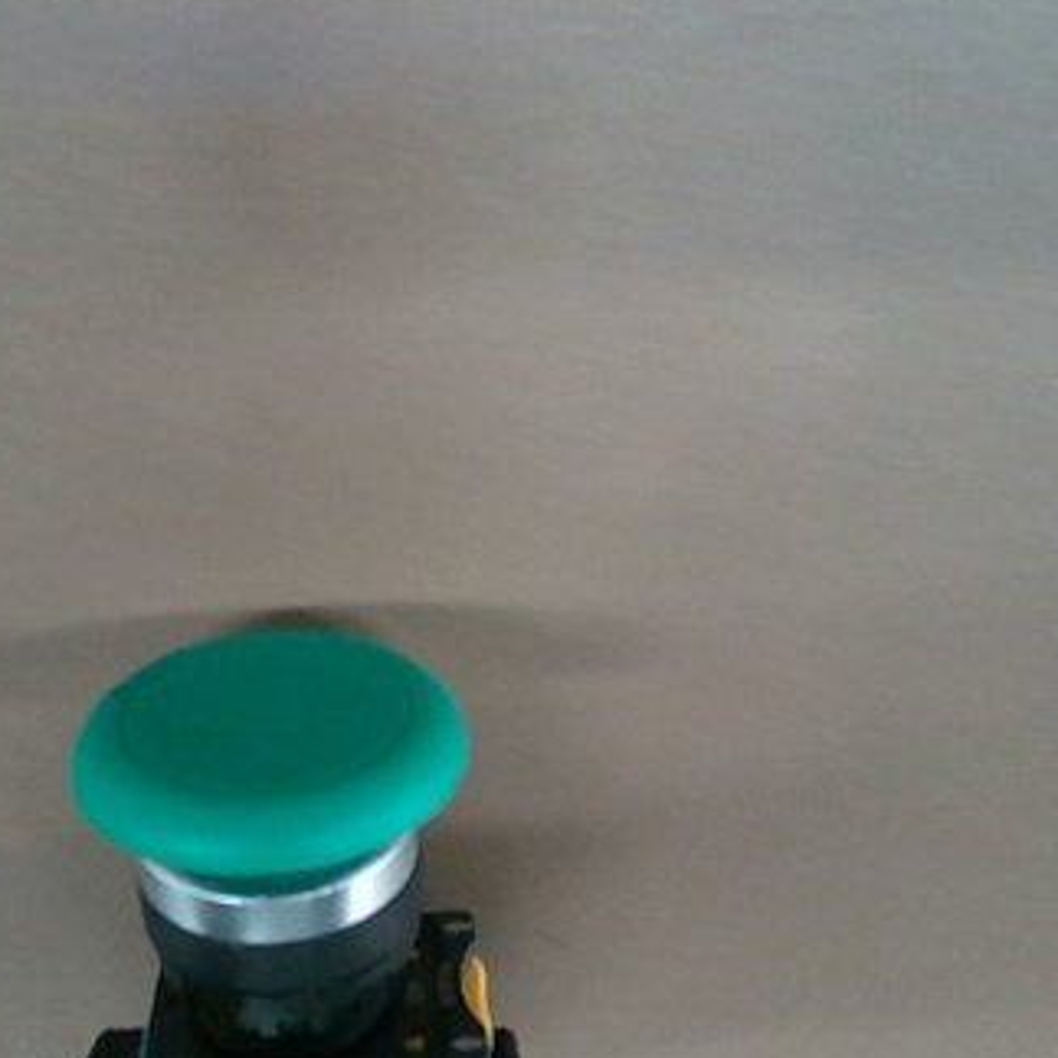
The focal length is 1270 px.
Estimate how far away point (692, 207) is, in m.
0.128
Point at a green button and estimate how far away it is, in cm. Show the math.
Position in the image: (257, 761)
Edges: (83, 808), (461, 713)
Size in pixels = √((461 - 83)² + (808 - 713)²) = 390 px
True size ≈ 3.8 cm
Depth = focal length × true size / size in pixels = 1270 × 3.8 / 390 = 12.4 cm
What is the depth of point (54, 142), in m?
0.123
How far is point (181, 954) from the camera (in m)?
0.125
